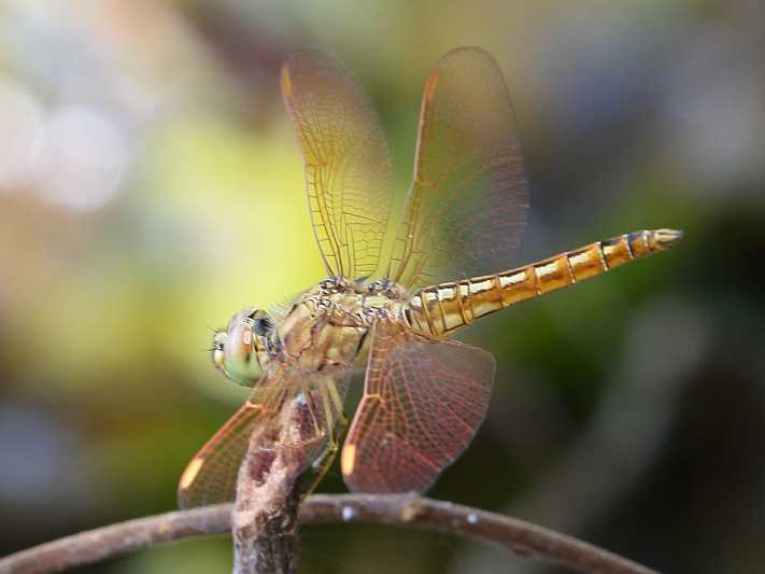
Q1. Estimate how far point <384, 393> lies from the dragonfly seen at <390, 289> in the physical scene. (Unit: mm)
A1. approx 10 millimetres

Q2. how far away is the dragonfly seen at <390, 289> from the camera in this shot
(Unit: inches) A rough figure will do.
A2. About 4 inches from the camera.

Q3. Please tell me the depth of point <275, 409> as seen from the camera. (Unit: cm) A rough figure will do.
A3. Estimated at 8 centimetres.

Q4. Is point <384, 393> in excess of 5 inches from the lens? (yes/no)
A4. No

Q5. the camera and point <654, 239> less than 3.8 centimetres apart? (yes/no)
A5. No

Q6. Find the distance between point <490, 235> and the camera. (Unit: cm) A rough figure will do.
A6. Approximately 10 centimetres.

